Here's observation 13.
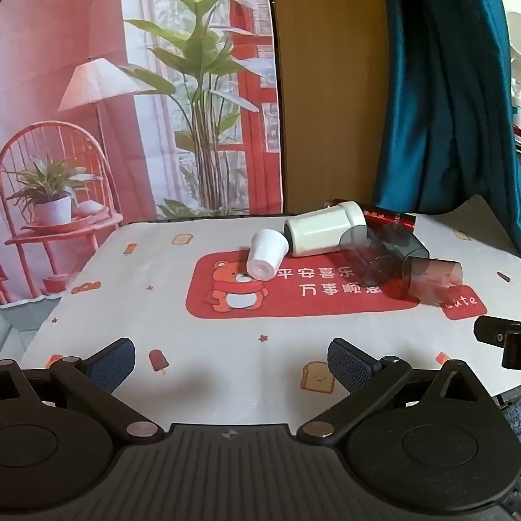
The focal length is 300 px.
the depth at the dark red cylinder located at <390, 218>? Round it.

I'd say 51cm.

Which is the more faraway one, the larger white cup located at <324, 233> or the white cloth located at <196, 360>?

I'd go with the larger white cup.

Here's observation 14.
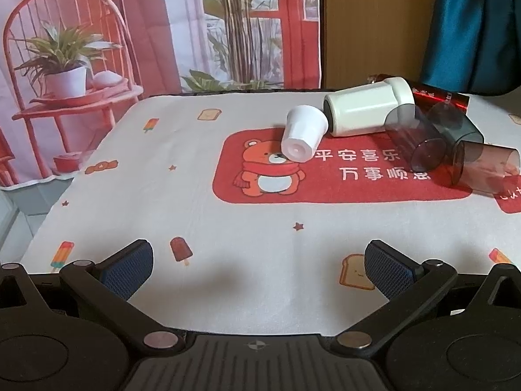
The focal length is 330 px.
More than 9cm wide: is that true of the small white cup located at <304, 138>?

No.

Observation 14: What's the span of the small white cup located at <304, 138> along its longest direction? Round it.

9cm, roughly.

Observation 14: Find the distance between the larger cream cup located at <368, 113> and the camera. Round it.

Around 47cm.

